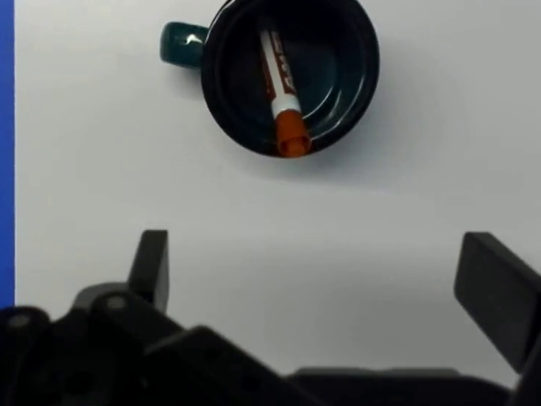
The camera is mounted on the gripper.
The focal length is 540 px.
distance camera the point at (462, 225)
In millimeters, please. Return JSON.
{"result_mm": 430}
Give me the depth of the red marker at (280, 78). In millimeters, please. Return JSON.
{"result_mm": 328}
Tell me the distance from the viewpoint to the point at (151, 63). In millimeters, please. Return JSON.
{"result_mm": 396}
